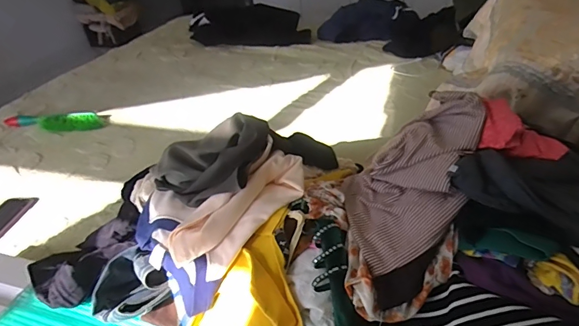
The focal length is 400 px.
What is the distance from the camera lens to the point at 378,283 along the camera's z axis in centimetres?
50.3

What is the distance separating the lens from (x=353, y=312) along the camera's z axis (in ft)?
1.67

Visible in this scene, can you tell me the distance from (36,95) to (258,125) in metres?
1.12

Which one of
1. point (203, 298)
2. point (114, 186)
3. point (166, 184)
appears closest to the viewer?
point (203, 298)

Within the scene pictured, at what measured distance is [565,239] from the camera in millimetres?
450

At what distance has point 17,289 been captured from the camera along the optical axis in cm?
73.7

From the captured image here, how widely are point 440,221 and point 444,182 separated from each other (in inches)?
2.01

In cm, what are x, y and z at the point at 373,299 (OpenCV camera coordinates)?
(10.6, 17.1, 49.3)

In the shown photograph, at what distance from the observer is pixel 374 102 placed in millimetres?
1291

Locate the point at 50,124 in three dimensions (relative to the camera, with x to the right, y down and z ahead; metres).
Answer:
(-0.696, -0.110, 1.254)

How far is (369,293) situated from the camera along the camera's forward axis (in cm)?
49.4

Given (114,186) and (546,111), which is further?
(114,186)

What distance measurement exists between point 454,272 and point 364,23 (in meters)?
1.40

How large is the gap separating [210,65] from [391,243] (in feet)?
4.31

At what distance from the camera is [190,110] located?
4.584 feet

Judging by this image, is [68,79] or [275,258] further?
[68,79]

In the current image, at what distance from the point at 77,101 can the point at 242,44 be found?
2.258ft

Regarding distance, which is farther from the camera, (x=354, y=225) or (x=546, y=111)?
(x=546, y=111)

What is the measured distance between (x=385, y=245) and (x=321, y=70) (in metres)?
1.10

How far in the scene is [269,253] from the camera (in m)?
0.55

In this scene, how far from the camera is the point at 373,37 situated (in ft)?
5.57

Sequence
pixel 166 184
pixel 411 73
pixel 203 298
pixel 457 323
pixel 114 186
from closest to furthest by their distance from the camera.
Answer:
pixel 457 323, pixel 203 298, pixel 166 184, pixel 114 186, pixel 411 73

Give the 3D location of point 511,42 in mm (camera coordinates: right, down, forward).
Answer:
(442, -239, 786)
